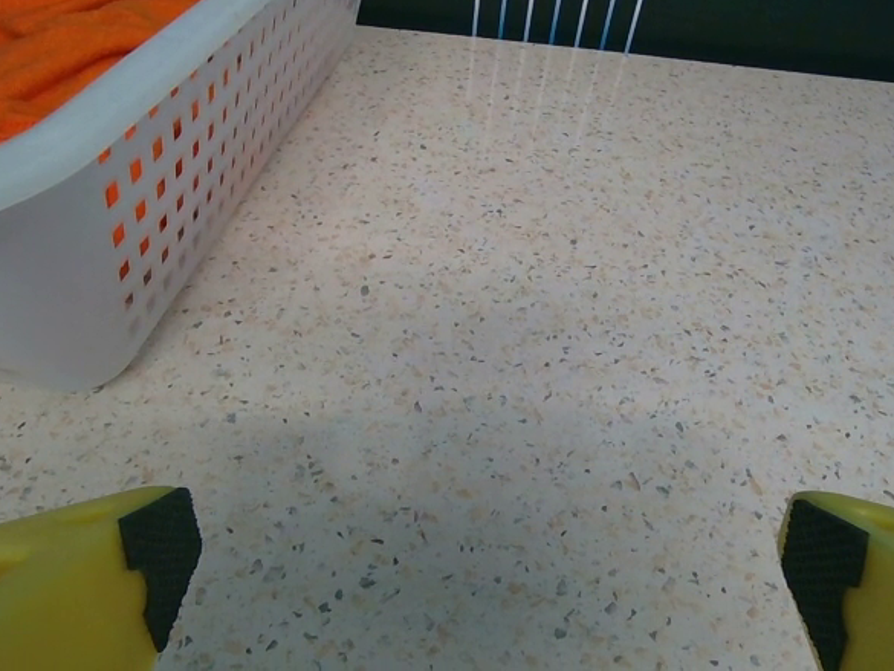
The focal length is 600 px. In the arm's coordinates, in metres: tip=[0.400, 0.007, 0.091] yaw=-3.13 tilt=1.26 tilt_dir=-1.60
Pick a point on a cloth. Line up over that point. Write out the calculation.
Cloth: pixel (75, 5)
Spot straight below the gripper: (448, 661)
Error right in the picture ≈ -0.179 m
Error up in the picture ≈ 0.232 m
Picture right, in the arm's axes = (cos(yaw), sin(yaw)) = (cos(-3.13), sin(-3.13)) = (-1.000, -0.012)
Picture up, in the arm's axes = (-sin(yaw), cos(yaw)) = (0.012, -1.000)
Move = error right · picture right + error up · picture up = -0.179 · (-1.000, -0.012) + 0.232 · (0.012, -1.000) = (0.182, -0.230) m
New position = tip + move = (0.400, 0.007) + (0.182, -0.230) = (0.582, -0.223) m
Distance to move = √(0.182² + (-0.230)²) = 0.293 m
Already lined up (within 0.02 m)? 0.293 ≥ 0.02, so no
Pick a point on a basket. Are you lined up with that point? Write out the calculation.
Basket: pixel (113, 196)
Spot straight below the gripper: (448, 661)
Error right in the picture ≈ -0.088 m
Error up in the picture ≈ 0.074 m
Picture right, in the arm's axes = (cos(yaw), sin(yaw)) = (cos(-3.13), sin(-3.13)) = (-1.000, -0.012)
Picture up, in the arm's axes = (-sin(yaw), cos(yaw)) = (0.012, -1.000)
Move = error right · picture right + error up · picture up = -0.088 · (-1.000, -0.012) + 0.074 · (0.012, -1.000) = (0.089, -0.073) m
New position = tip + move = (0.400, 0.007) + (0.089, -0.073) = (0.489, -0.066) m
Distance to move = √(0.089² + (-0.073)²) = 0.115 m
Lined up (within 0.02 m)? 0.115 ≥ 0.02, so no
